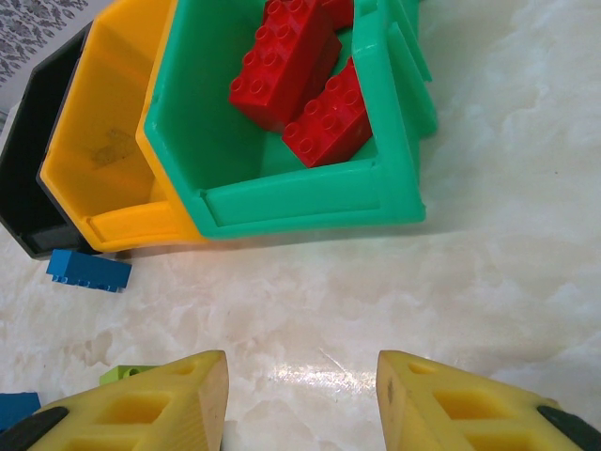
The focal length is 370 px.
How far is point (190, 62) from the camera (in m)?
0.193
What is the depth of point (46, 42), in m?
0.547
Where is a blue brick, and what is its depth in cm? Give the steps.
Pixel: (89, 271)
Edge pixels: (85, 287), (91, 254)
Size in the image = sqrt((91 - 85)**2 + (287 - 254)**2) = 34 px
Real size ~ 2.6 cm
Distance = focal length * real size / size in the image = 370 * 2.6 / 34 = 28.3 cm
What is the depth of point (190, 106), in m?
0.191
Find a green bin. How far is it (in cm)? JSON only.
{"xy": [310, 202], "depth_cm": 16.1}
